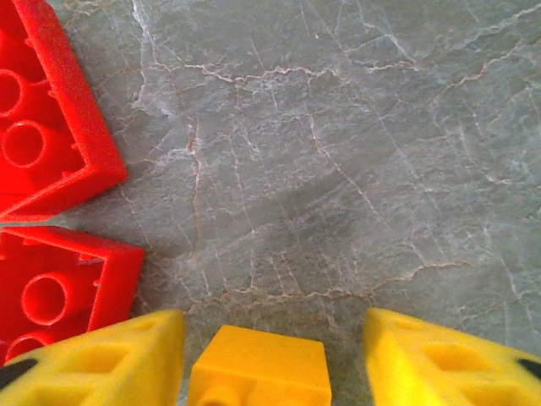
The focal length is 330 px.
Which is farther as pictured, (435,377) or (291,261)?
(291,261)

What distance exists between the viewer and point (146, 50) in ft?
0.357

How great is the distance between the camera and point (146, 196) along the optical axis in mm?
106

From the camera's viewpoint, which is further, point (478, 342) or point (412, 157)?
point (412, 157)

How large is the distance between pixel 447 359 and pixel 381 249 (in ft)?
0.113

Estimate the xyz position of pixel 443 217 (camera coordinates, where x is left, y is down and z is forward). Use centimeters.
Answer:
(-5.0, 0.5, 9.8)

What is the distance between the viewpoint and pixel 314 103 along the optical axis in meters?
0.103

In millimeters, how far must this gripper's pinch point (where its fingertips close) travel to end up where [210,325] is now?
22

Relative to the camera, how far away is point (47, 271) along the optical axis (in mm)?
93

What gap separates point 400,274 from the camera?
0.098 metres

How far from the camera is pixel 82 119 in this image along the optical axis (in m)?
0.089

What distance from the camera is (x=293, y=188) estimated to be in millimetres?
102

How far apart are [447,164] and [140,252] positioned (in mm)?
96

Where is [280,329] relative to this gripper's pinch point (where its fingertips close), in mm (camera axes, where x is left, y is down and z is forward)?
(-2, 4, 7)

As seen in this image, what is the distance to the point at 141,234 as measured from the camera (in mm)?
106

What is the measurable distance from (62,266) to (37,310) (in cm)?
1.4

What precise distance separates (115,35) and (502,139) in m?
0.128

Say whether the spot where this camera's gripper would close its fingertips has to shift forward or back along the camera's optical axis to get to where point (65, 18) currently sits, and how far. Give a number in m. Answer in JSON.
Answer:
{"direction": "forward", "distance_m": 0.019}

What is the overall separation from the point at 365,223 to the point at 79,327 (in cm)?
8.6

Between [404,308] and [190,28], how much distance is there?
11.1cm

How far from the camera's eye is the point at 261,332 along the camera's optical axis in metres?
0.098

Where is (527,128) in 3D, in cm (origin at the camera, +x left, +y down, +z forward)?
(-7.5, -2.1, 9.7)

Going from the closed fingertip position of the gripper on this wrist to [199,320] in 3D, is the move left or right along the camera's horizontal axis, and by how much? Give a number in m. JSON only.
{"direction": "left", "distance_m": 0.023}

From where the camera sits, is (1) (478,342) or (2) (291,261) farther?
(2) (291,261)

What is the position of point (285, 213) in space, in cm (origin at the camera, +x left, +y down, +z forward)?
(-0.3, 0.4, 10.2)
